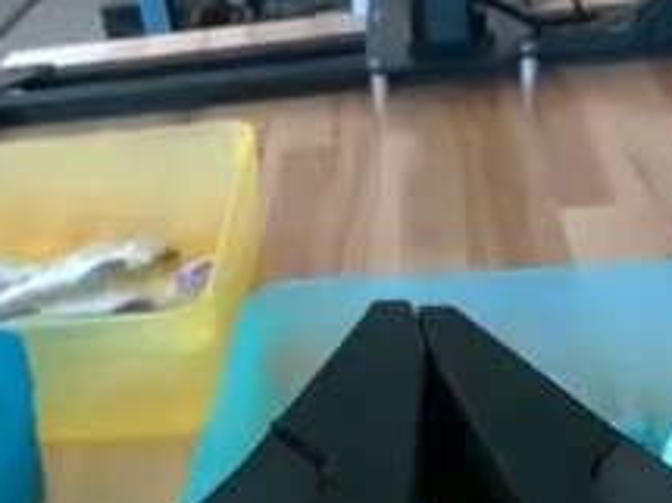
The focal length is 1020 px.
- the spot at (376, 457)/the spot at (423, 142) closer to camera: the spot at (376, 457)
- distance from the spot at (45, 345) to the spot at (17, 417): 4 centimetres
- nearer item, the spot at (598, 117) vs the spot at (17, 417): the spot at (17, 417)
- measured depth of the spot at (589, 395): 42 centimetres
